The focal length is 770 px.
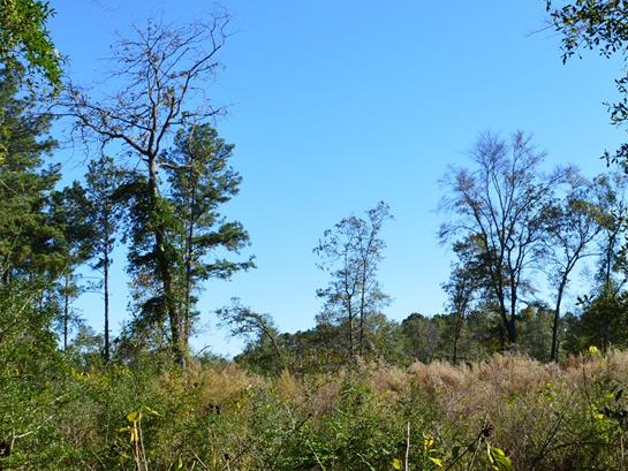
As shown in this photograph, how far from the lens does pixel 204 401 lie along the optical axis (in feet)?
29.6

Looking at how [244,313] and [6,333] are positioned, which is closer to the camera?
[6,333]

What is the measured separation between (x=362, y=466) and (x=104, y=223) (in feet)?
95.3

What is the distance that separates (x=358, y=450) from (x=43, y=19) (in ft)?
16.2

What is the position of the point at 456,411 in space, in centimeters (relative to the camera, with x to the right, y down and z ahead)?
(148, 182, 786)

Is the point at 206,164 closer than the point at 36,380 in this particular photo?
No

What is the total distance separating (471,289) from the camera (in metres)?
34.0

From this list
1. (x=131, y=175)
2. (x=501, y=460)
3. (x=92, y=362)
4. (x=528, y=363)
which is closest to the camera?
(x=501, y=460)

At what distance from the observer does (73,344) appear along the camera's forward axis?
8.47 metres

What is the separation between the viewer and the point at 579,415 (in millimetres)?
6853

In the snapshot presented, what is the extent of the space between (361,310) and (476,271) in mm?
7332

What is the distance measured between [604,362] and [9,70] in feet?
24.9

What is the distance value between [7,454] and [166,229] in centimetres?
1398

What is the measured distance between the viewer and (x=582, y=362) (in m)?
11.6

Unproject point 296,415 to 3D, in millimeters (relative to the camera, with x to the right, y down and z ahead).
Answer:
(-146, 1630, 7038)

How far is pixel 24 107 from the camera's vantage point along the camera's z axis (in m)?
19.0

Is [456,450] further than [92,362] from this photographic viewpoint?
No

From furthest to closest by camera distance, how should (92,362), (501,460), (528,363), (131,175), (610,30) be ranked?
(131,175) → (528,363) → (92,362) → (610,30) → (501,460)

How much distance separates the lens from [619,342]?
1343 centimetres

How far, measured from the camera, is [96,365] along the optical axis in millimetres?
11282

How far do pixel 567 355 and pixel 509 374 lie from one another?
4190mm

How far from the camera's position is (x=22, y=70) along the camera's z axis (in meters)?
7.31

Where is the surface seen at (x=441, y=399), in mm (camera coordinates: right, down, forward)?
(1488, 1894, 8834)
